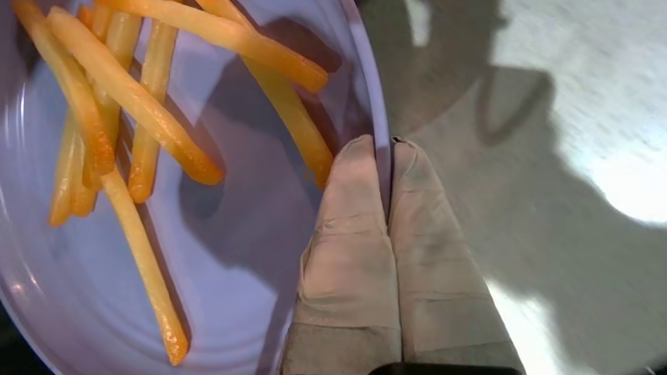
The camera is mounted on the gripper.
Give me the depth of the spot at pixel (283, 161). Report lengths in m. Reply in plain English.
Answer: Seen from the camera, the spot at pixel (283, 161) lies at a depth of 0.154 meters.
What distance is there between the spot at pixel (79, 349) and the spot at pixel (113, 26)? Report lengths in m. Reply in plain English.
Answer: The Euclidean distance from the spot at pixel (79, 349) to the spot at pixel (113, 26) measures 0.130 meters.
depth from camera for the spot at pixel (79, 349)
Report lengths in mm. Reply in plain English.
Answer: The range from the camera to the spot at pixel (79, 349) is 182 millimeters.
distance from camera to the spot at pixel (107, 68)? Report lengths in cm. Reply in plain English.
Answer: Seen from the camera, the spot at pixel (107, 68) lies at a depth of 15.4 centimeters.
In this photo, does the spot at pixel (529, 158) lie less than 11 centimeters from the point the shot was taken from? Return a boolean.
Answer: false
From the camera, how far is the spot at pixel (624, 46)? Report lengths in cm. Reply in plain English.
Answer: In this image, the depth of the spot at pixel (624, 46) is roughly 18.8 centimeters.
